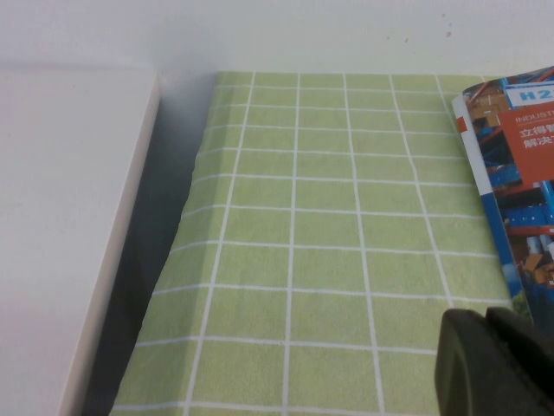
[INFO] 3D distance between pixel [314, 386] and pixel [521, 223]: 180 mm.
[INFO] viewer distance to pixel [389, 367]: 288 mm.
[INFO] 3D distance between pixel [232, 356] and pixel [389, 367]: 87 mm.
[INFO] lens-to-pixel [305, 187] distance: 405 mm.
